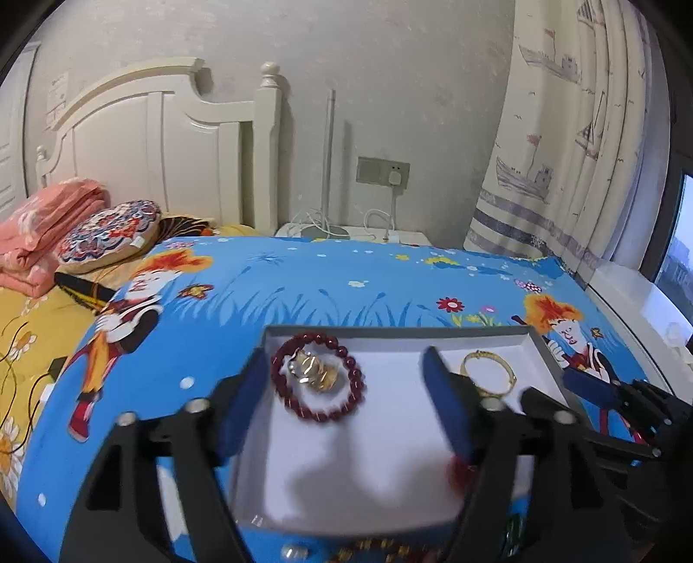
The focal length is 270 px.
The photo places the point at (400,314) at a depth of thirty-one centimetres.
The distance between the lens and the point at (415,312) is thirty-one centimetres.
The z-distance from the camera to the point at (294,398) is twenty centimetres.
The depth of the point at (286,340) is twenty-three centimetres.
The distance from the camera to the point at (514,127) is fifty centimetres.
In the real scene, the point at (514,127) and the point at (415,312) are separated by sixty centimetres, point to point.
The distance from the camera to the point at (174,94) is fifty-nine centimetres.
